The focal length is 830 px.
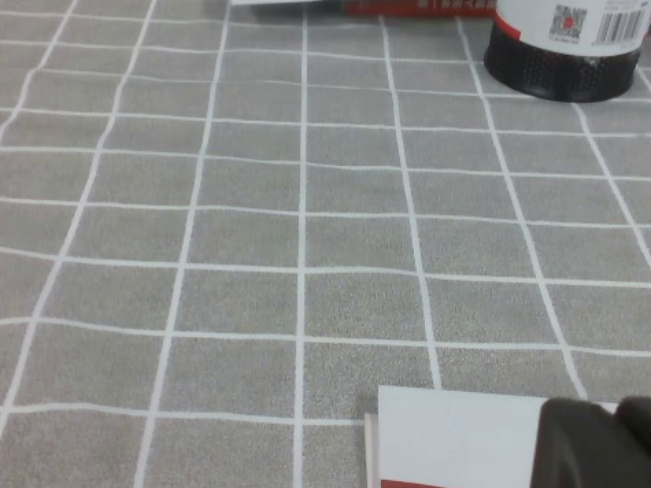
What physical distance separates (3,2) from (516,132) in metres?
0.335

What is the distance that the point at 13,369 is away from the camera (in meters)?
0.288

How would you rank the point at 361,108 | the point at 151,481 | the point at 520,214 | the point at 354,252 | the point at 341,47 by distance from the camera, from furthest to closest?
the point at 341,47, the point at 361,108, the point at 520,214, the point at 354,252, the point at 151,481

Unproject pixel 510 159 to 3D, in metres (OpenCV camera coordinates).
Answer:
(0.090, -0.041, 0.415)

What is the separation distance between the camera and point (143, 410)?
0.277 meters

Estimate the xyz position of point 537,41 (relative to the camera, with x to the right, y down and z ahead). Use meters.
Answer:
(0.112, -0.106, 0.454)

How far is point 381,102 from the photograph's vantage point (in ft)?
1.491

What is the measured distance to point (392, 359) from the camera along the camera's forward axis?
0.302 m

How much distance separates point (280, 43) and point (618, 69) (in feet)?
0.626

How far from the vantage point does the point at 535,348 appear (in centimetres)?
31.1

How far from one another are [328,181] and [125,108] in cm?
12.3

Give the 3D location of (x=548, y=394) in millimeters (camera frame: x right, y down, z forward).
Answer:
(78, 53, 293)

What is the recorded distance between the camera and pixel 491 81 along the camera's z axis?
0.479 metres

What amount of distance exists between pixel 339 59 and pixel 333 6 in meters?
0.077

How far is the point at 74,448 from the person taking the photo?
26.3cm

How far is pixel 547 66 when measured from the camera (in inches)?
17.99

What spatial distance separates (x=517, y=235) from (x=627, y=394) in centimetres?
9.3

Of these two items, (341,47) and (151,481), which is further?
(341,47)

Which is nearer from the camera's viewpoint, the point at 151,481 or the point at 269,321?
the point at 151,481

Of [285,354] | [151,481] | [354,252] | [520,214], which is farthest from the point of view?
[520,214]

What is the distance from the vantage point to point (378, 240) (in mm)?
358

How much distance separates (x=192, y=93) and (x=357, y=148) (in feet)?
0.333
